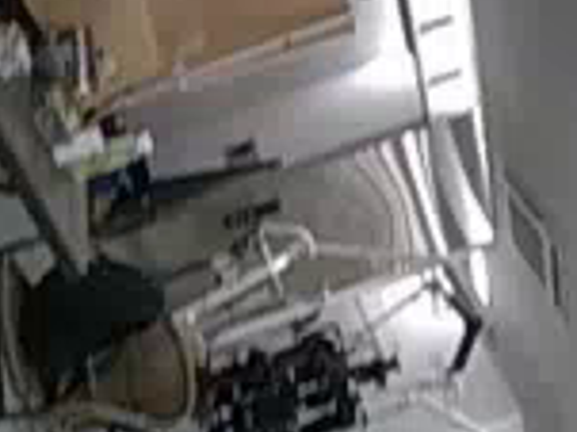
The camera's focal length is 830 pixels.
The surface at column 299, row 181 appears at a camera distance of 5.04 meters.
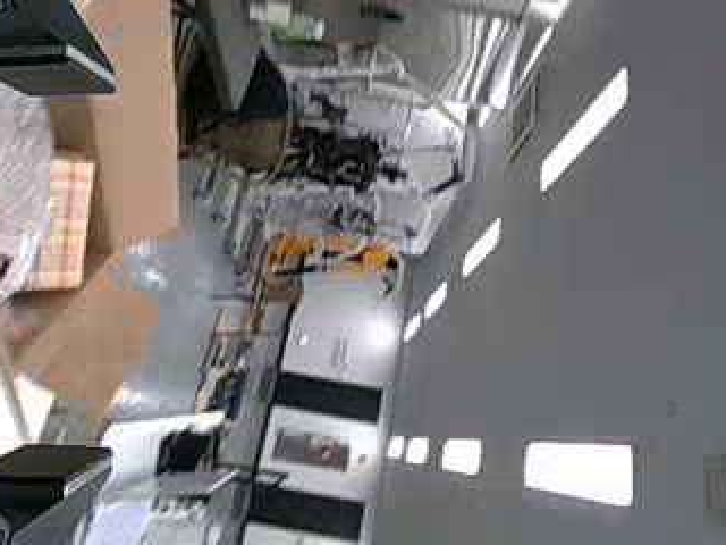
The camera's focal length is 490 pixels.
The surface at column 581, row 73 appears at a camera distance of 4.01 meters.
